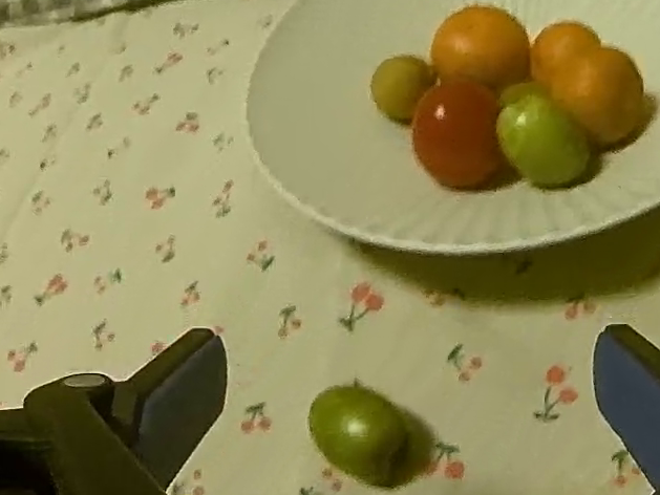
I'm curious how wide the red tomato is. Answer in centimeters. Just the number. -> 3.0
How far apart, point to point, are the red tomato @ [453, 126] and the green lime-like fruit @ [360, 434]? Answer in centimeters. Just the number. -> 11.0
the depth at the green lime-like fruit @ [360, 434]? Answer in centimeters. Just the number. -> 22.2
